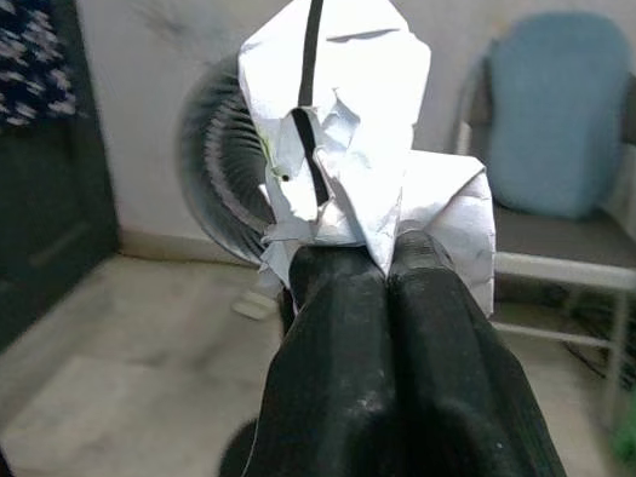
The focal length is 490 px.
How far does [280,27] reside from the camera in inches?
4.26

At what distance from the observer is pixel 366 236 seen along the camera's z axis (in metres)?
0.08

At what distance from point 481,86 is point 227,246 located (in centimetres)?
78.5

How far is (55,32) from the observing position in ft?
3.52

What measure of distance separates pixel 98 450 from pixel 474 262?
1042 mm

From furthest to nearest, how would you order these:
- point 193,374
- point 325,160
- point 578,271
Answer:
1. point 193,374
2. point 578,271
3. point 325,160

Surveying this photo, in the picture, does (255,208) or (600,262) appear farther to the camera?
(600,262)

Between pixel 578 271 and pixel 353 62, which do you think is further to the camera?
pixel 578 271

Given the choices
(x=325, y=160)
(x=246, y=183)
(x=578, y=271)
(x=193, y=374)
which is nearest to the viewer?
(x=325, y=160)

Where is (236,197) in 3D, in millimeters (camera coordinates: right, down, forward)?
(-95, -47, 571)

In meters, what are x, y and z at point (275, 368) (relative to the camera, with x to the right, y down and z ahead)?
(-0.005, 0.017, 0.064)

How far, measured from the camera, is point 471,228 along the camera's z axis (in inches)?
4.05

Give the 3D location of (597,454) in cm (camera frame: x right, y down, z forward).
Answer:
(56.2, 43.5, 95.9)

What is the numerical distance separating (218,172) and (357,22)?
0.47m

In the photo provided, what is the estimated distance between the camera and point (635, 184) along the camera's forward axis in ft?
3.51

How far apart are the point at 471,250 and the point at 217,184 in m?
0.49

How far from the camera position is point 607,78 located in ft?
3.27

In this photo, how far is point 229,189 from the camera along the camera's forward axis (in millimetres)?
567

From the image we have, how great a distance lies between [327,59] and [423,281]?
0.161 ft

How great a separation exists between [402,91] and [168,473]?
996 mm

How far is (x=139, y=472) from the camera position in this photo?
92.2 cm

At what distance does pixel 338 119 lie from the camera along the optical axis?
8.6cm

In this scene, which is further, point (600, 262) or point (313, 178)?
point (600, 262)
